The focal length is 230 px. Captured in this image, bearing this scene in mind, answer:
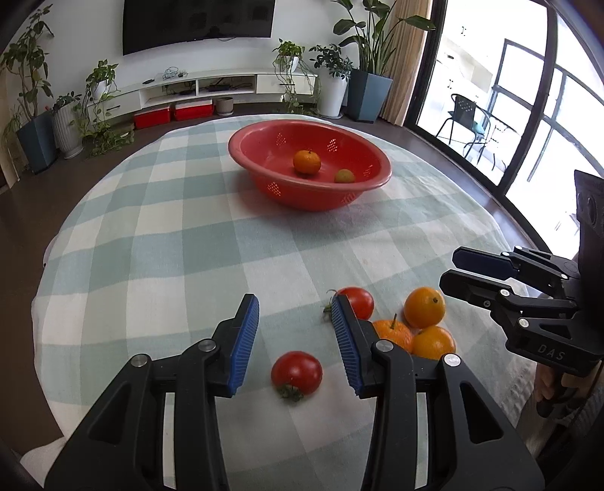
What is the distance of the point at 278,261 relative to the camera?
208mm

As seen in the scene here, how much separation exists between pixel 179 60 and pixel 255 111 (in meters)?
0.902

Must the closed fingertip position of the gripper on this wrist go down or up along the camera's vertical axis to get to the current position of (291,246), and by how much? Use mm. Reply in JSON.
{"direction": "up", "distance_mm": 31}

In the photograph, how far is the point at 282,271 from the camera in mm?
201

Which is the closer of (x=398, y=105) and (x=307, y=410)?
(x=307, y=410)

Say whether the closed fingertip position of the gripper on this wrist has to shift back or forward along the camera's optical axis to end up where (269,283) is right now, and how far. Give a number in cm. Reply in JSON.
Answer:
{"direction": "forward", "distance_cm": 6.0}

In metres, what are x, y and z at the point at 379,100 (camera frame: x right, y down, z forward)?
(0.850, -1.420, 1.920)

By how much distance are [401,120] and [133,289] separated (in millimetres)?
2805

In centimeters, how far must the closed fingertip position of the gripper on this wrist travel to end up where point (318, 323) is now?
5.2

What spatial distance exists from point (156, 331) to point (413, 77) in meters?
2.766

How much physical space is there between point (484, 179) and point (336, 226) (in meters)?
2.288

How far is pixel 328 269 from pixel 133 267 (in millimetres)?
181

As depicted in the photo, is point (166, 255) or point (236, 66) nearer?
point (166, 255)

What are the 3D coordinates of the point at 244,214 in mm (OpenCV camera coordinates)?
(-54, -29, 243)

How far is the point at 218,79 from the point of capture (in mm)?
1619

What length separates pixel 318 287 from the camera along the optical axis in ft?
0.637

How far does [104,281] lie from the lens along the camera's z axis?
0.158 m

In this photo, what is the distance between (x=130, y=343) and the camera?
0.429ft

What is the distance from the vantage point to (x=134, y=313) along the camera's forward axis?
0.484 ft

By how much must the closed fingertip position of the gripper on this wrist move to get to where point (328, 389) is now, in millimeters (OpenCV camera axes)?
(23, 66, 4)

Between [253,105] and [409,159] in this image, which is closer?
[409,159]

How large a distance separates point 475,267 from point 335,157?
0.817 feet

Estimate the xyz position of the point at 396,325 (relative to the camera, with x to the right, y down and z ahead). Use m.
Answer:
(0.071, 0.058, 0.144)

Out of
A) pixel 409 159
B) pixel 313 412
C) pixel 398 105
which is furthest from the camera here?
pixel 398 105

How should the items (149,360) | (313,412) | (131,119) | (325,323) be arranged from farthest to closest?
(131,119), (325,323), (313,412), (149,360)

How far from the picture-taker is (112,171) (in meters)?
0.282

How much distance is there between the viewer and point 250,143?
0.914 feet
